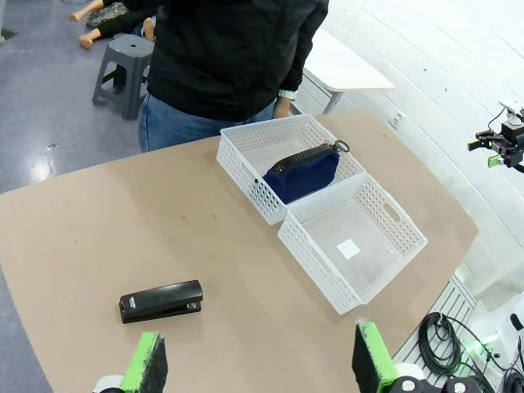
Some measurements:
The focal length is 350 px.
Moving a pointer rightward across the image, is the black stapler reached after the dark navy pouch?
No.
Supposing the image were spun a quarter turn four times, would the black stapler lie to the left or right of the dark navy pouch?
Left.
In the OpenGL convention, where the camera looks down the negative z axis, which object has the more negative z value, the black stapler or the dark navy pouch?
The dark navy pouch.
If the black stapler and the dark navy pouch were towed in a line straight toward the camera, would the black stapler be in front?
Yes.
